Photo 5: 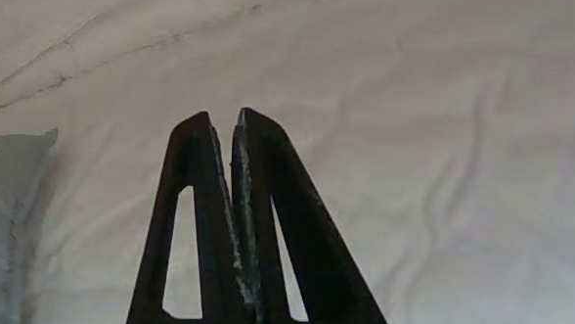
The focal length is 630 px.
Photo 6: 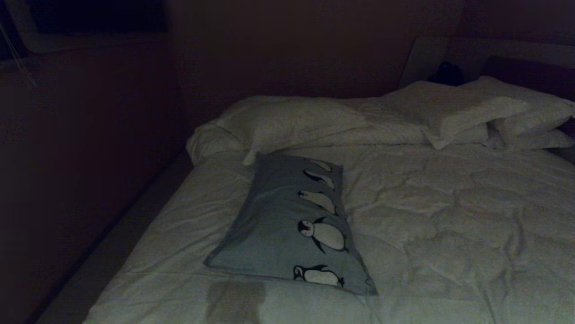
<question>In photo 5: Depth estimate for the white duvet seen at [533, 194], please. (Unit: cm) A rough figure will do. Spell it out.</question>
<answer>Seventy-six centimetres.</answer>
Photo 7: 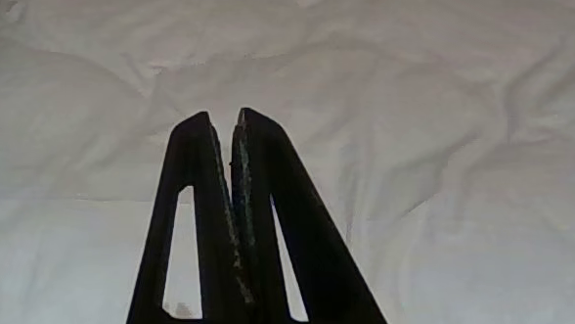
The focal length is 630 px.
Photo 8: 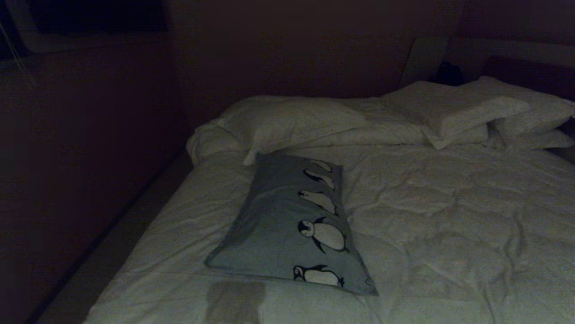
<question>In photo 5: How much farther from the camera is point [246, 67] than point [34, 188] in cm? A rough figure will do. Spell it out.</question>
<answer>Twenty-eight centimetres.</answer>
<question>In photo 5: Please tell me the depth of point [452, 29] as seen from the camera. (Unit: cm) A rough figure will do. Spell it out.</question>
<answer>One hundred eleven centimetres.</answer>
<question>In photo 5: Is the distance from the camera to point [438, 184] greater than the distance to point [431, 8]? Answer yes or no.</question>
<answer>No.</answer>
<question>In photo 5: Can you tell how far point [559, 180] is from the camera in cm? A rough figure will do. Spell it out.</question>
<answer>Seventy-seven centimetres.</answer>
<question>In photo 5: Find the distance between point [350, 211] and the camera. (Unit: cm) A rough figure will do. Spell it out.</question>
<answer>Seventy-eight centimetres.</answer>
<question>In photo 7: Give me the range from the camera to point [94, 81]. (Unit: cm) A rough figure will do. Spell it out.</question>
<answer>Fifty-three centimetres.</answer>
